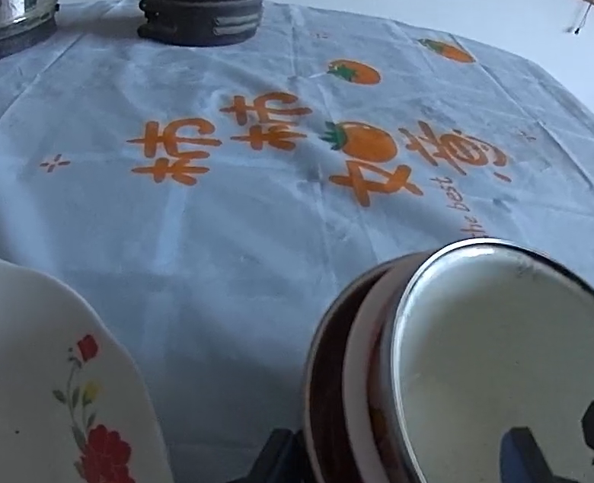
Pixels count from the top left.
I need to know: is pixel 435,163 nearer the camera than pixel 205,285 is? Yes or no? No
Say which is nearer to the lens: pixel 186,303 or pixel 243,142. pixel 186,303
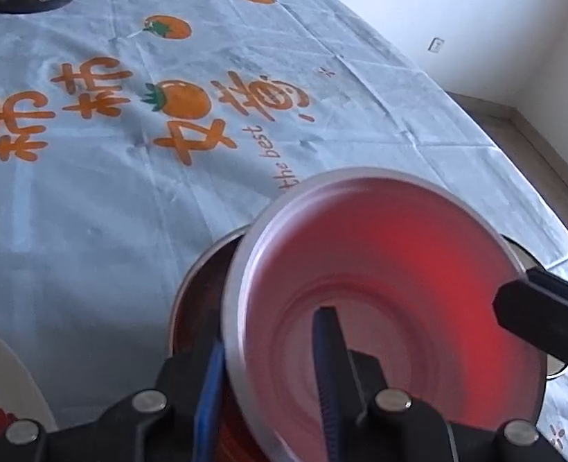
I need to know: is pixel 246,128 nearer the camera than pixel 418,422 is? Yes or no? No
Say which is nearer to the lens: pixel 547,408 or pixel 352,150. pixel 547,408
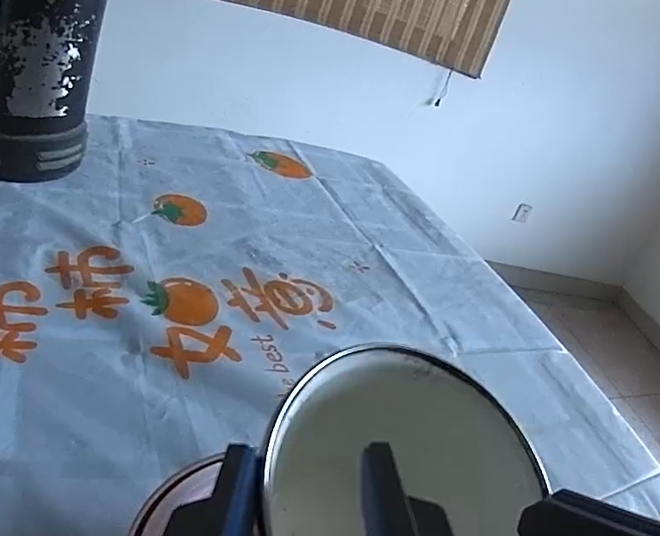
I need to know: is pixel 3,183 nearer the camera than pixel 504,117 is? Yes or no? Yes
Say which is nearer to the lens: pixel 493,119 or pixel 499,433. pixel 499,433
